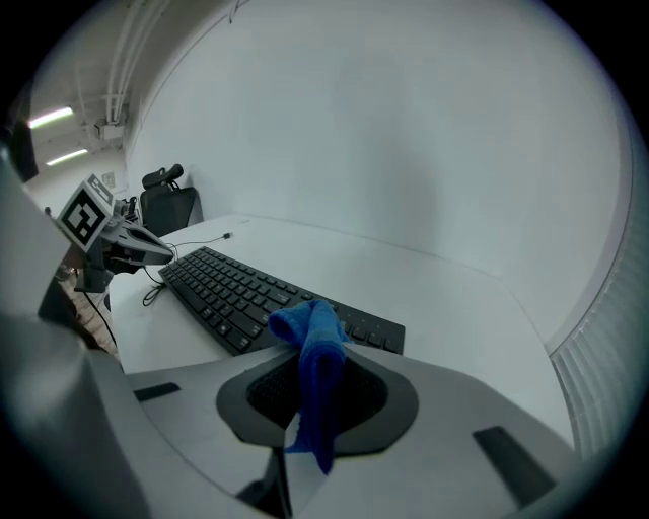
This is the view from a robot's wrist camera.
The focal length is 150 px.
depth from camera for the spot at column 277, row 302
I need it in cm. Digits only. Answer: 22.7
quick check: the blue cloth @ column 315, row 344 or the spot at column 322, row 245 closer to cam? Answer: blue cloth @ column 315, row 344
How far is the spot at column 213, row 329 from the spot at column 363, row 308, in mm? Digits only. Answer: 236
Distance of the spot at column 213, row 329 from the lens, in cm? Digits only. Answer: 17.3
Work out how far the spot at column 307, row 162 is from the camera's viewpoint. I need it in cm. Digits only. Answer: 48.1
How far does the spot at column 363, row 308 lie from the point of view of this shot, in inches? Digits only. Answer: 10.2
